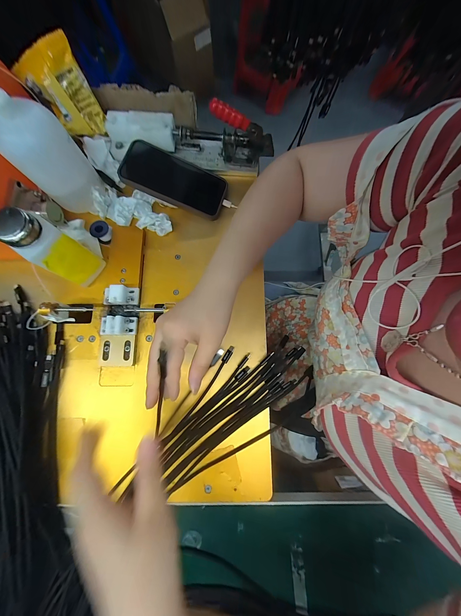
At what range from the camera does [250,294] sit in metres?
0.331

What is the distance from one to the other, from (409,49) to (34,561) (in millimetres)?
1118

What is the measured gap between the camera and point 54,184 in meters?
0.302

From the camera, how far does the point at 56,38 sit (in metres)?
0.290

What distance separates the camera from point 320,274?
3.678 ft

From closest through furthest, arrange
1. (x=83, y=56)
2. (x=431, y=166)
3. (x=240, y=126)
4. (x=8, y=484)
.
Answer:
(x=431, y=166) < (x=8, y=484) < (x=240, y=126) < (x=83, y=56)

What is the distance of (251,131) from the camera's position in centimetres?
34.1

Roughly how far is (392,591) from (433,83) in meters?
0.883

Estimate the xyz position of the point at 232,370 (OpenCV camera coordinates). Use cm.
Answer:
(0.4, 9.2, 31.6)

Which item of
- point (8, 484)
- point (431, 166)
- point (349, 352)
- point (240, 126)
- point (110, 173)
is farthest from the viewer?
point (110, 173)

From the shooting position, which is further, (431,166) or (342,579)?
(342,579)

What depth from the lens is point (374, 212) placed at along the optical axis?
0.754ft

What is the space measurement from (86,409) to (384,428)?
14.02 inches

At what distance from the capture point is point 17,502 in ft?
0.825

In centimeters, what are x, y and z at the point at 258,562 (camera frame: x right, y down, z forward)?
(3.5, 32.0, 27.2)

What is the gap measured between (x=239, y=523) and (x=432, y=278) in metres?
0.354

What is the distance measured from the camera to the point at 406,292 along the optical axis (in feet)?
0.617

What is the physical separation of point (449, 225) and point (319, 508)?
34.7 centimetres

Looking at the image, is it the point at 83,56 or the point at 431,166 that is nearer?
the point at 431,166

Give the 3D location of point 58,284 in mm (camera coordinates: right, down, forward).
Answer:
(-259, -36, 327)

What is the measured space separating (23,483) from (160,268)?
0.318 meters

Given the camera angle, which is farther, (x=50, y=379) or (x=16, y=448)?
(x=50, y=379)

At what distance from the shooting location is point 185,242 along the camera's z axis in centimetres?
35.8
